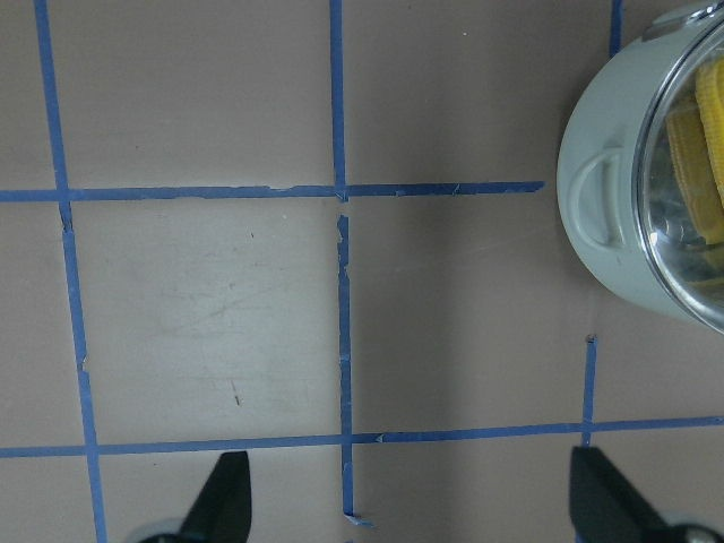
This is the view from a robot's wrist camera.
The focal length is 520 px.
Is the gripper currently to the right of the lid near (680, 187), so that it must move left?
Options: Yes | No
No
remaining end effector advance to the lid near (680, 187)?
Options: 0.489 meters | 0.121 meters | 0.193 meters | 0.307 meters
0.307 meters
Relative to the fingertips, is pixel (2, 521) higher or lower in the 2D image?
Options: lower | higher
lower
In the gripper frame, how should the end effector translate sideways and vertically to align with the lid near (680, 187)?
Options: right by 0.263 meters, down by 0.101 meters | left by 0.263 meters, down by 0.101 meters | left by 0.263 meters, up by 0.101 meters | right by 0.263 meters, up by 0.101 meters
right by 0.263 meters, up by 0.101 meters
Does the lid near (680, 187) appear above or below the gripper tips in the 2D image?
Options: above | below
above
